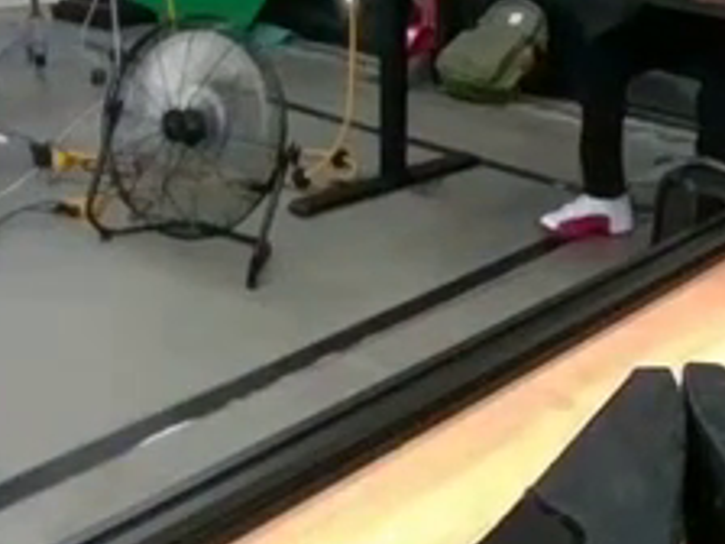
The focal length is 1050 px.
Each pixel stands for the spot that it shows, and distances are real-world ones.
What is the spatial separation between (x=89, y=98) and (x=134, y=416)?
6.636ft

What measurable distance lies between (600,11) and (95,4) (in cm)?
235.3

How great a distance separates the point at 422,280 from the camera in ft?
8.421

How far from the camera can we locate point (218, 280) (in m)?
2.582

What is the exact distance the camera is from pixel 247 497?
0.391 metres

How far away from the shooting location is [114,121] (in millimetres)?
2704

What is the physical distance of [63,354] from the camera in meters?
2.256

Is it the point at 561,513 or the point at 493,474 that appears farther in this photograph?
the point at 493,474

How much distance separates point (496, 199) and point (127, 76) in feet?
3.539

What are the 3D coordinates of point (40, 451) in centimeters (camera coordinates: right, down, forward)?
(-52.8, 30.2, 193.7)

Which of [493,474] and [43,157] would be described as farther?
[43,157]

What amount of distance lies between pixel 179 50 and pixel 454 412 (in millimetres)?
2288

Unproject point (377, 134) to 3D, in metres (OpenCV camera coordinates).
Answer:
(0.061, -0.454, 3.503)

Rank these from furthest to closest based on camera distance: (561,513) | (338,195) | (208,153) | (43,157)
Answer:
(43,157)
(338,195)
(208,153)
(561,513)

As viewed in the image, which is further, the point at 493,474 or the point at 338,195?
the point at 338,195

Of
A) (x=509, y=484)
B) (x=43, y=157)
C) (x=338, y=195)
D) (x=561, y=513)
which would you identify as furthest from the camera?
(x=43, y=157)

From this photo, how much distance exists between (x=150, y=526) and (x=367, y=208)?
2.661 meters

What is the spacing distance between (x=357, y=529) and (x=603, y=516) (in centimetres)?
32.9

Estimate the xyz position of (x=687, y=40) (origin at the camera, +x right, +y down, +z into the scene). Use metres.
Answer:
(0.708, -0.507, 2.192)

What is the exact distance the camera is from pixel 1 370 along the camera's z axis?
2.205m

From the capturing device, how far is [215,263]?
2661mm

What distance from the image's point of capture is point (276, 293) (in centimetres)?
252.0

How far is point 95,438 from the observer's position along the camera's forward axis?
197.4 cm
